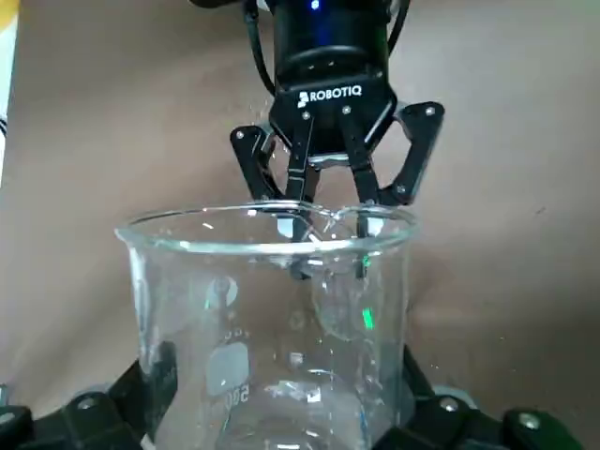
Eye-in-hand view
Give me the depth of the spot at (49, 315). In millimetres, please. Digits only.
421

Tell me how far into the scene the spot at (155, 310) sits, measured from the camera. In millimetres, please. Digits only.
151

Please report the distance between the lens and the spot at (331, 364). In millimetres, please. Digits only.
198

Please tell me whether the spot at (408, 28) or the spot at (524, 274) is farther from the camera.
spot at (408, 28)

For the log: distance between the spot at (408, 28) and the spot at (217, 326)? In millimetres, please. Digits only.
469

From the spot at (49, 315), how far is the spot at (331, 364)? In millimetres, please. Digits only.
384

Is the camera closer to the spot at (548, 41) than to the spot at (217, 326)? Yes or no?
no

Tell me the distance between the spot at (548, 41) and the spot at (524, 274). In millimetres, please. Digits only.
290

